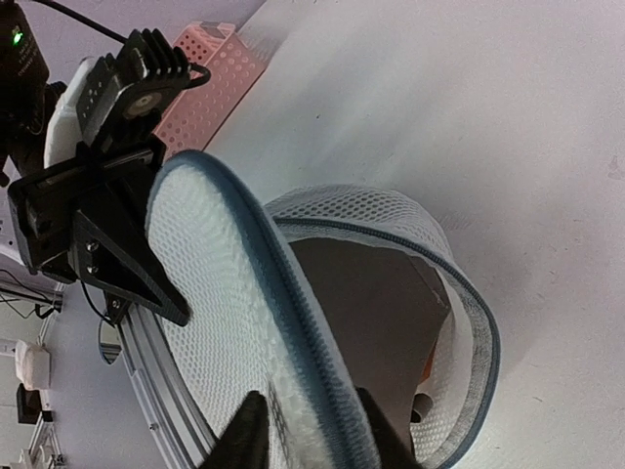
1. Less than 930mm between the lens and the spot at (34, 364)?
yep
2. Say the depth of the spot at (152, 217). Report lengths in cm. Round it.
13cm
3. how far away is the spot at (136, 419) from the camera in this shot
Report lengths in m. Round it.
0.37m
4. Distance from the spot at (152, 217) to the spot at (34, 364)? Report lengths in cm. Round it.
78cm
